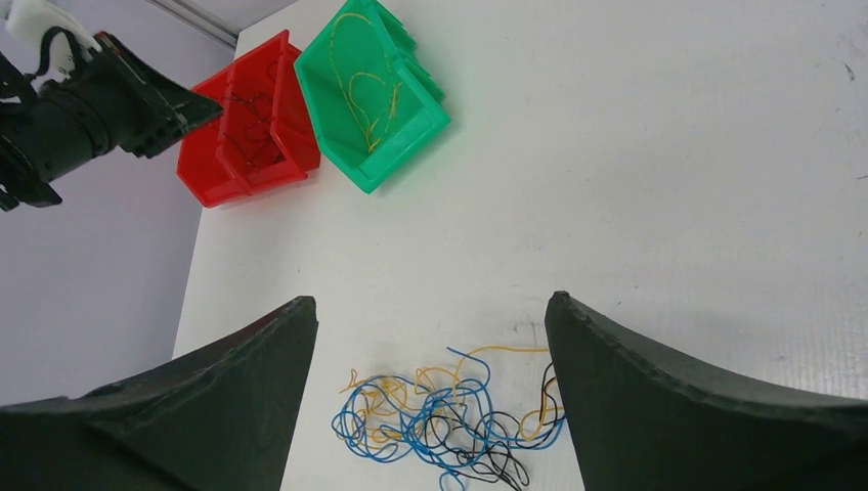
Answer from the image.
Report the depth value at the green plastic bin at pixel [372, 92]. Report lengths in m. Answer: 0.499
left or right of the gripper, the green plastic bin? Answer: left
